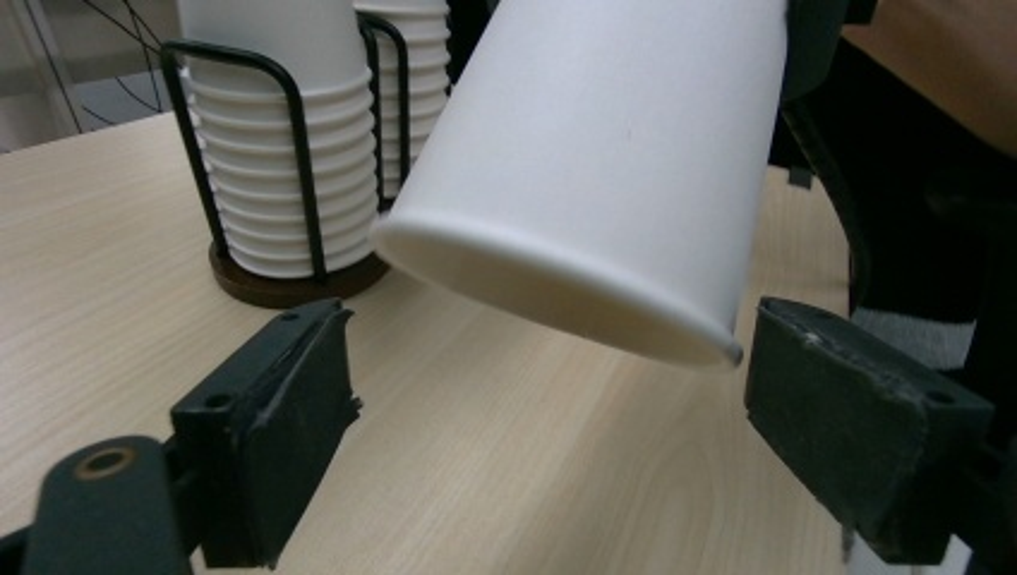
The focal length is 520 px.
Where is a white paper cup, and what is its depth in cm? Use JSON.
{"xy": [574, 214], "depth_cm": 8.0}
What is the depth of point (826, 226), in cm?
39.1
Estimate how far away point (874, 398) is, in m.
0.068
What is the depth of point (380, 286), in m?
0.293
